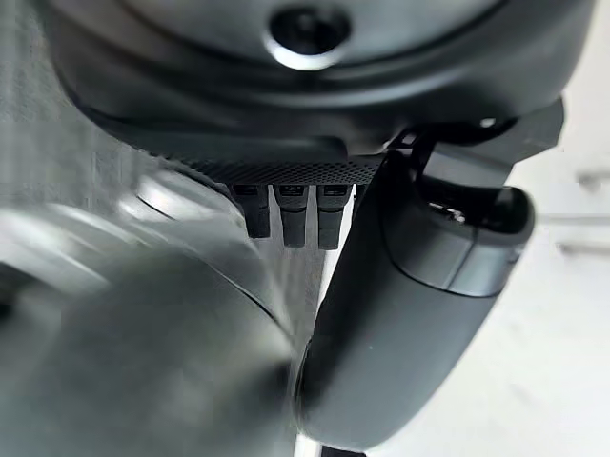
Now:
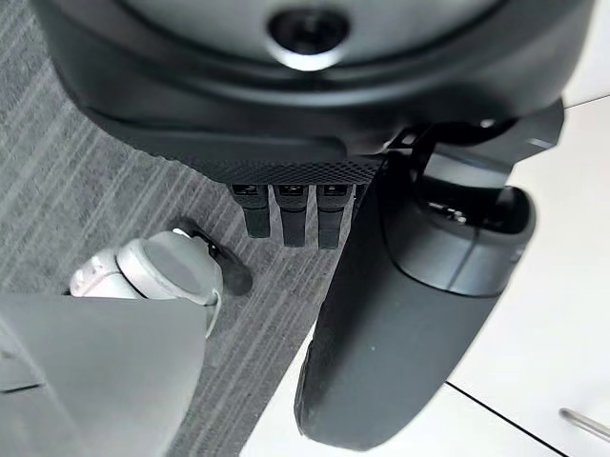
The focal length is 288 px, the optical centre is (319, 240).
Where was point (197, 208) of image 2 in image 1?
hidden
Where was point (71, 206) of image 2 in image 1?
[70, 196]
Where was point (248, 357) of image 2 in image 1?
[283, 279]
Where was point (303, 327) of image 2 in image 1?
hidden
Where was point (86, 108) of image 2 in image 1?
on the gripper
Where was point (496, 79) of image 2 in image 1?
on the gripper
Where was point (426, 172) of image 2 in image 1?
on the gripper
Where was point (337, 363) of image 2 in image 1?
on the gripper
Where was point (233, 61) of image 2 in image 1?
on the gripper
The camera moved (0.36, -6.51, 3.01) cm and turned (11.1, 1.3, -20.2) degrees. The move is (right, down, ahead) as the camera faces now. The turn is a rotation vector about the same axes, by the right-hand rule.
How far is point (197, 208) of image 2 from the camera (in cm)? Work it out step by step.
Match in image 1: hidden, so can't triangulate
Estimated depth: about 50.2 cm
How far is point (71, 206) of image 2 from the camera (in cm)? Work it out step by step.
Match in image 1: (70, 196)
Lens distortion: small
Without the rotation = (70, 196) rotated by (-11.1, -1.3, 20.2) degrees = (89, 168)
Disparity in y = 168 - 206 = -38 px
Pixels from centre = 168 - 240 = -72 px
Depth = (focal length * move down - pixels from centre * move ahead) / disparity = (288 * (-6.51) - (-72) * 3.01) / (-38) = (-1874.88 - (-216.72)) / (-38) = -1658.16 / (-38) = 43.6 cm
